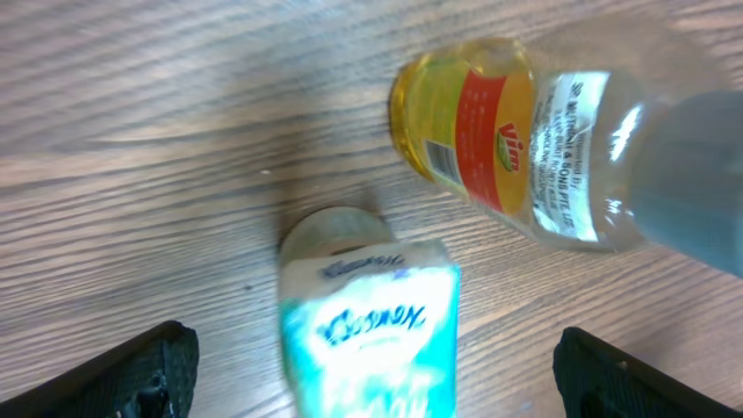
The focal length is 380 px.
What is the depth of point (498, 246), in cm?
23.8
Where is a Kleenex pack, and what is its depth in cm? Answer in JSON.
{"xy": [369, 297], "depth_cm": 10.1}
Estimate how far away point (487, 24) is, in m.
0.194
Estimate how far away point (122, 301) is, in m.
0.196
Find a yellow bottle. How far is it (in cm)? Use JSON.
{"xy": [525, 120], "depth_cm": 9.1}
